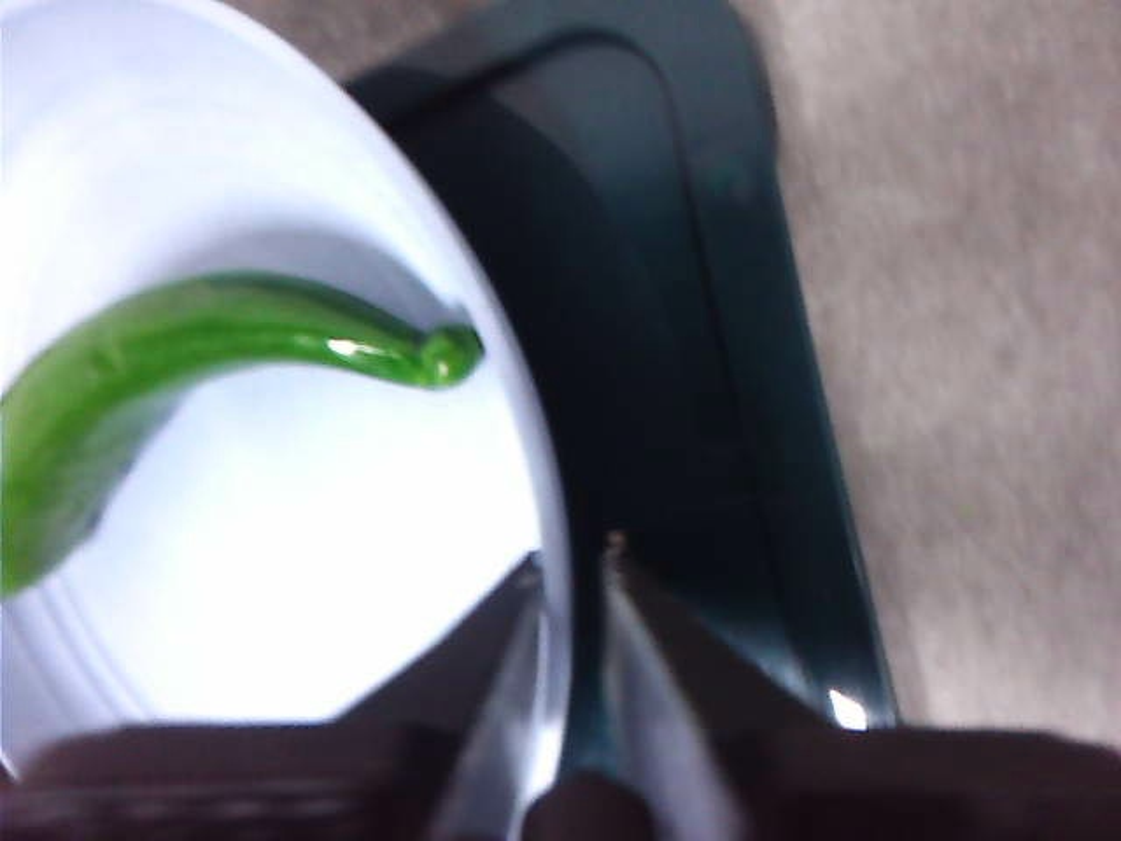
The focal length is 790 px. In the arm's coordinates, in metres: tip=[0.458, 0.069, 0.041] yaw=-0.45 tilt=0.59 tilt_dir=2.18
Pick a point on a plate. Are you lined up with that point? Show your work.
Plate: pixel (265, 580)
Where the gripper would land: (580, 607)
Offset right in the image ≈ -0.090 m
Offset up in the image ≈ -0.014 m (measured in the arm's xy plane; from this camera angle, the point appears above the landing spot)
Image right, in the arm's axes = (cos(yaw), sin(yaw)) = (cos(-0.45), sin(-0.45)) = (0.900, -0.435)
Image up, in the arm's axes = (-sin(yaw), cos(yaw)) = (0.435, 0.900)
Move = offset right × image right + offset up × image up = -0.090 × (0.900, -0.435) + (-0.014) × (0.435, 0.900) = (-0.087, 0.027) m
Goal = tip + move = (0.458, 0.069) + (-0.087, 0.027) = (0.371, 0.096) m
Distance to move = √((-0.087)² + 0.027²) = 0.091 m
Lined up (within 0.02 m)? 0.091 ≥ 0.02, so no
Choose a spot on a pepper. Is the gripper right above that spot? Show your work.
Pepper: pixel (195, 349)
Where the gripper would land: (580, 607)
Offset right in the image ≈ -0.074 m
Offset up in the image ≈ 0.039 m
Image right, in the arm's axes = (cos(yaw), sin(yaw)) = (cos(-0.45), sin(-0.45)) = (0.900, -0.435)
Image up, in the arm's axes = (-sin(yaw), cos(yaw)) = (0.435, 0.900)
Move = offset right × image right + offset up × image up = -0.074 × (0.900, -0.435) + 0.039 × (0.435, 0.900) = (-0.050, 0.067) m
Goal = tip + move = (0.458, 0.069) + (-0.050, 0.067) = (0.408, 0.136) m
Distance to move = √((-0.050)² + 0.067²) = 0.084 m
Lined up (within 0.02 m)? 0.084 ≥ 0.02, so no
